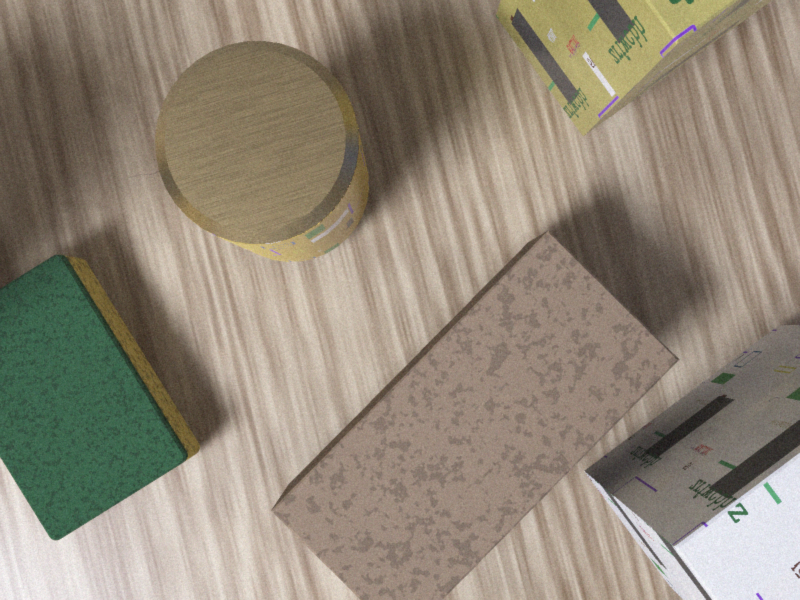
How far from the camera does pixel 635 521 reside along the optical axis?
0.390 m

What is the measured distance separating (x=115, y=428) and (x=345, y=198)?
5.81 inches

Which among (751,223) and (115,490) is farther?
(751,223)

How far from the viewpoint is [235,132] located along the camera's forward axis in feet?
1.146

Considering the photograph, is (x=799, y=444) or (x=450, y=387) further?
(x=450, y=387)

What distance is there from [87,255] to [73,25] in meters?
0.100

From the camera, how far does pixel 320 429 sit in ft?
1.541

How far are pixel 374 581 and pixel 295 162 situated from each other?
0.523 feet

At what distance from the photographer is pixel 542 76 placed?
0.467 meters

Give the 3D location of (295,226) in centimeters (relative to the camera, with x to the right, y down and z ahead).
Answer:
(-3.4, -2.4, 35.0)

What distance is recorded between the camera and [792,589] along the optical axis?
1.028 feet

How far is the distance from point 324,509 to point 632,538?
0.145 m

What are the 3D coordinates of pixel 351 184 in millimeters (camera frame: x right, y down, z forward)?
(-16, -38, 358)

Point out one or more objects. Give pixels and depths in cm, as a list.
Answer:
- sponge (79,399): 43.6 cm

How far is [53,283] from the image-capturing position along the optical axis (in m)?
0.437

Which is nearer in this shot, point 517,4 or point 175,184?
point 175,184

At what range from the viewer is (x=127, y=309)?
1.544ft

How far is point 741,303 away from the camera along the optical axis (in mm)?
471
